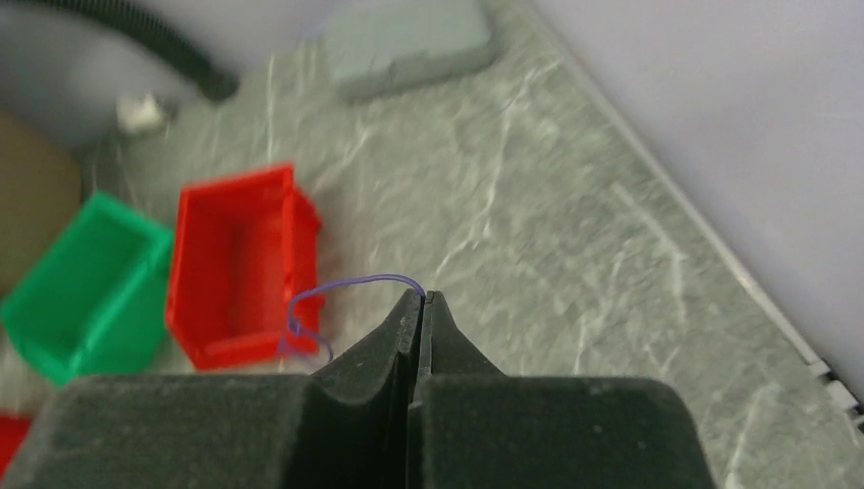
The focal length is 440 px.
Q: What's the as-the-crow-flies distance from the green bin at (82, 311) to the small red bin at (247, 219)? I need it in metres. Answer in a sentence.
A: My estimate is 0.203 m.
Q: What's the overall length of the small red bin at (247, 219)? I need it in metres. Answer in a sentence.
A: It measures roughly 0.183 m.
Q: What depth does the camera see the small red bin at (247, 219) at? I need it in metres. Tell me briefly.
A: Around 0.497 m.
Q: Estimate depth: the green bin at (82, 311). I need it in metres. Answer in a sentence.
A: Its depth is about 0.479 m.
